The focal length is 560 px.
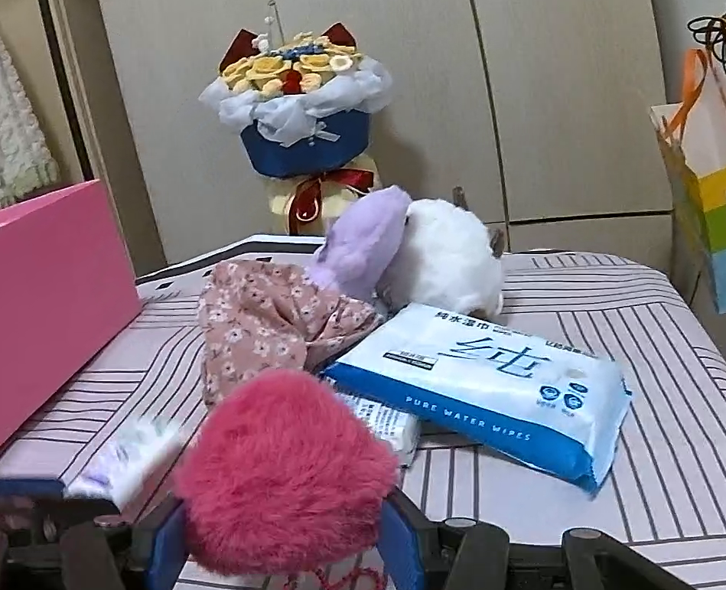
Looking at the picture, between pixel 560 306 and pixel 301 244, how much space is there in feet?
0.933

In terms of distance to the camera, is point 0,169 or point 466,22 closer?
point 466,22

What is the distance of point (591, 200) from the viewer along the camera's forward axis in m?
1.026

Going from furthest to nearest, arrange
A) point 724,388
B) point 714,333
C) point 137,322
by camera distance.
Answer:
point 714,333, point 137,322, point 724,388

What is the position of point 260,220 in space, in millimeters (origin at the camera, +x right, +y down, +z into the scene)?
(-200, -151, 1114)

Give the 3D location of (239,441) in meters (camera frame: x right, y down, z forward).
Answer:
(-0.028, 0.034, 0.128)

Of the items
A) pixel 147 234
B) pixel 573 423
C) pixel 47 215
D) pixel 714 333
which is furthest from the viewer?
pixel 147 234

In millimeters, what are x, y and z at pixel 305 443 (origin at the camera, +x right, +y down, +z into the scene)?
(-13, 34, 127)

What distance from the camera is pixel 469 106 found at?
99.0 centimetres

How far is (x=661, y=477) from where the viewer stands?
7.60 inches

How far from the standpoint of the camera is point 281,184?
2.909ft

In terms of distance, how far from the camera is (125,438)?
0.220 meters

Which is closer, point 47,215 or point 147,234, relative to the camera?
point 47,215

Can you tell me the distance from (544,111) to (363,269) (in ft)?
2.746

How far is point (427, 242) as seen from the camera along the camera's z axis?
1.014 feet

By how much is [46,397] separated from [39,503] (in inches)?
7.27

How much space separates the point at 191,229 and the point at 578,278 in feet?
2.986

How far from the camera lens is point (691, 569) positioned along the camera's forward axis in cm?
14.8

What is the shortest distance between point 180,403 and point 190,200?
0.888 meters

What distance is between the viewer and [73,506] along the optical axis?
0.157 metres

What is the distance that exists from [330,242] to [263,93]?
21.62 inches

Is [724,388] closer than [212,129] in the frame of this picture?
Yes

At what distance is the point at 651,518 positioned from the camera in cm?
17.4
